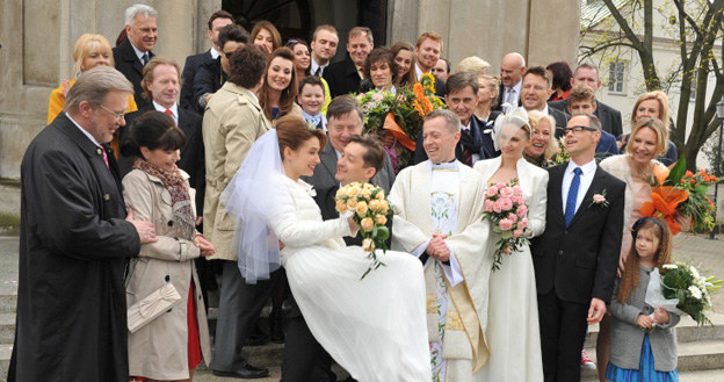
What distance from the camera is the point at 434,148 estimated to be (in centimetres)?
528

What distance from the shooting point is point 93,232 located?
373 centimetres

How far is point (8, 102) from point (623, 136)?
7.16 m

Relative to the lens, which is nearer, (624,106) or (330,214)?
(330,214)

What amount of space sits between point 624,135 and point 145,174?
202 inches

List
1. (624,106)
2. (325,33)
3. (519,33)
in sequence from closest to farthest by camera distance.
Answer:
(325,33) < (519,33) < (624,106)

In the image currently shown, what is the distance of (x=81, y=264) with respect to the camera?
388 cm

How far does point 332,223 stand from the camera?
14.7 ft

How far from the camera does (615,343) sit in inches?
227

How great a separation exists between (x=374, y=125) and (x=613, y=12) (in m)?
18.8

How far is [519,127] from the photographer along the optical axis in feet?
18.0

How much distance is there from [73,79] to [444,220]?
3.11 m

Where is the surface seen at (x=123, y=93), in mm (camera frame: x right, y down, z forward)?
(-1246, -509, 3934)

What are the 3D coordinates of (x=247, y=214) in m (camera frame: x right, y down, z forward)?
(-0.71, 0.15, 4.71)

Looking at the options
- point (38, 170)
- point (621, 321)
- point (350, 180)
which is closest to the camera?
point (38, 170)

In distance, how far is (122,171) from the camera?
209 inches

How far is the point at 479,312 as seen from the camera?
5.30 m

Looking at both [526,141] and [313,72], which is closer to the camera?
[526,141]

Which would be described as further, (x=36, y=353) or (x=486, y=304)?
(x=486, y=304)

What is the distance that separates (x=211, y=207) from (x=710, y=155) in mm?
33115

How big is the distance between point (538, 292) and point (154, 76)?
327 centimetres

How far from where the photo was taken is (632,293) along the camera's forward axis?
5.70 meters

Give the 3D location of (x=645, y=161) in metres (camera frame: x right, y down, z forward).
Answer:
(2.20, -0.22, 5.84)
